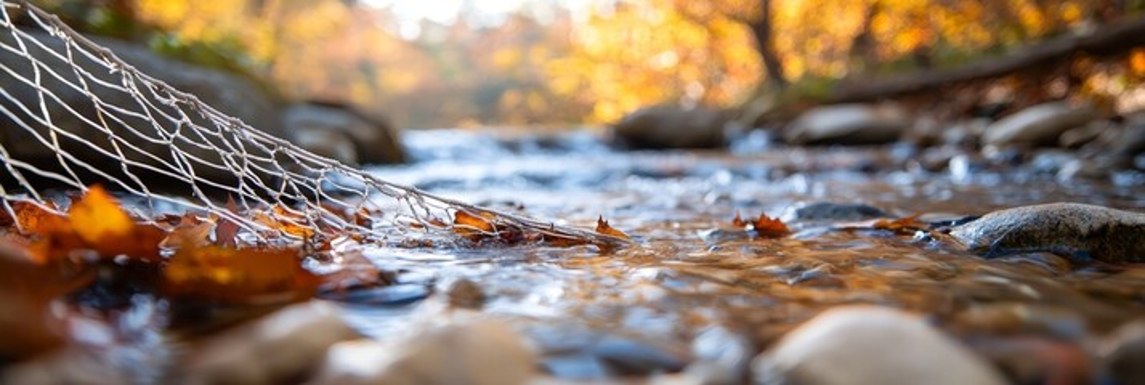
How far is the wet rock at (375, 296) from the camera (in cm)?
61.2
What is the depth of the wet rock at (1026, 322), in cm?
55.9
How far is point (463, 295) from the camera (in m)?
0.621
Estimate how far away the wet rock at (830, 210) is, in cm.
104.7
